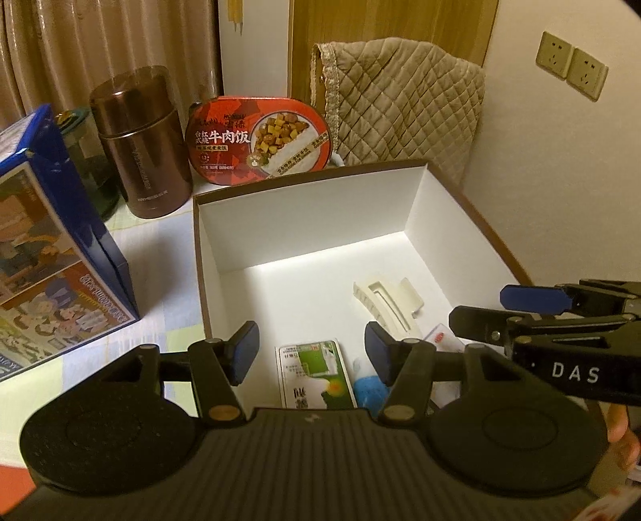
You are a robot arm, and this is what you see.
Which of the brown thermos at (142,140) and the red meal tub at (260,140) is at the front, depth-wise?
The brown thermos
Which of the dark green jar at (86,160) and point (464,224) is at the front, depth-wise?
Point (464,224)
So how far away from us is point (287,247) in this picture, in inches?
13.0 inches
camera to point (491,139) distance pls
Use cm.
62.5 centimetres
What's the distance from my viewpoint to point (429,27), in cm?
43.0 centimetres
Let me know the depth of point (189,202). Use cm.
40.4 centimetres
